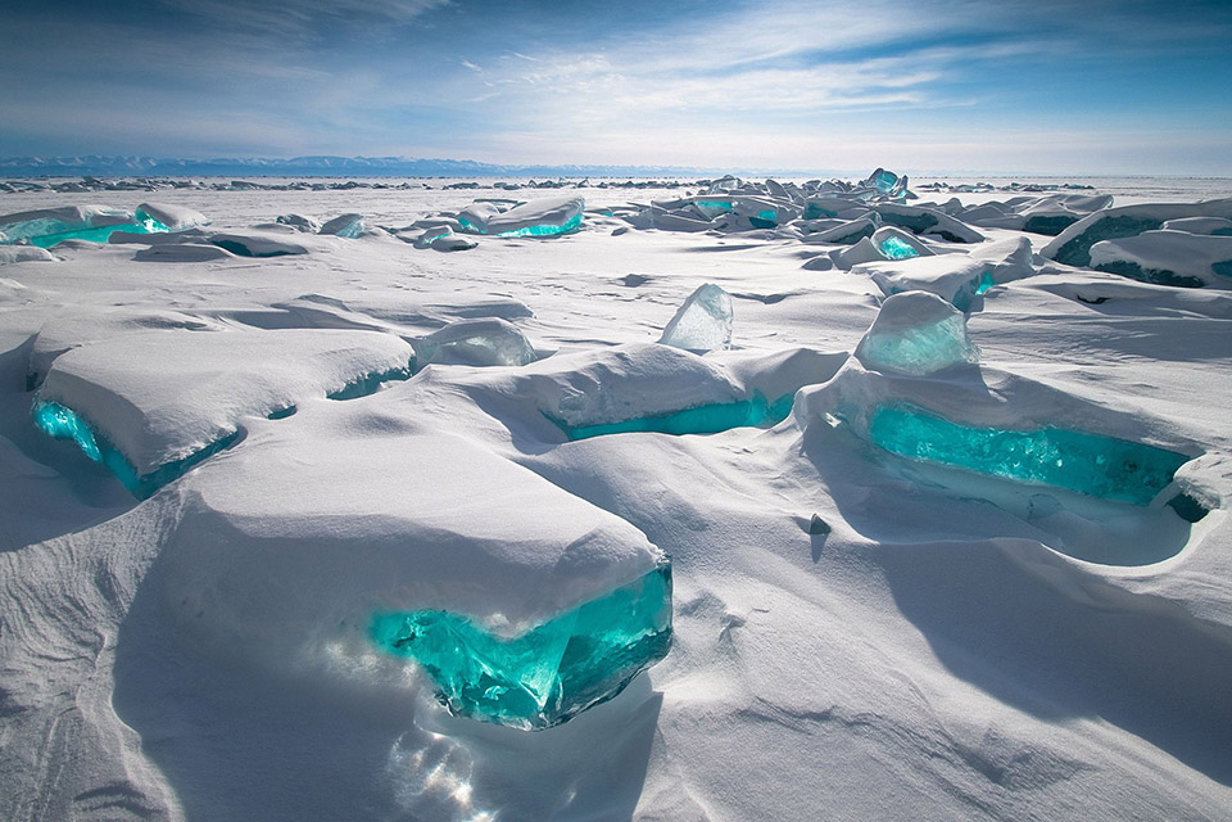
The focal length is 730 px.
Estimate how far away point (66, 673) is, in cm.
149.8
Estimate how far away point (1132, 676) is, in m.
1.573
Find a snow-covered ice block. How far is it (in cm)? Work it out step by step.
Position in the image: (417, 565)
Opposite edges: (182, 511), (667, 627)
Size in pixels = √((667 − 182)² + (627 − 511)²) = 499 px
True size ≈ 104.4 cm
Depth = focal length × true size ÷ size in pixels = 730 × 104.4 ÷ 499 = 152.7 cm
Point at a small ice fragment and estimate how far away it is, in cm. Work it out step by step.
Position in the image: (475, 344)
Opposite edges: (412, 344), (533, 346)
Size in pixels = √((533 − 412)² + (346 − 344)²) = 121 px
True size ≈ 51.0 cm
Depth = focal length × true size ÷ size in pixels = 730 × 51.0 ÷ 121 = 307.7 cm
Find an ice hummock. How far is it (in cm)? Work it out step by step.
Position in the image: (194, 388)
Opposite edges: (35, 419), (410, 347)
Size in pixels = √((410 − 35)² + (419 − 347)²) = 382 px
True size ≈ 120.5 cm
Depth = focal length × true size ÷ size in pixels = 730 × 120.5 ÷ 382 = 230.3 cm
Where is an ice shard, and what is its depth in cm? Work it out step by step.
Position in the image: (1031, 455)
Opposite edges: (869, 427), (1172, 478)
Size in pixels = √((1172 − 869)² + (478 − 427)²) = 307 px
True size ≈ 95.2 cm
Depth = focal length × true size ÷ size in pixels = 730 × 95.2 ÷ 307 = 226.4 cm
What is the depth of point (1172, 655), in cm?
158.5
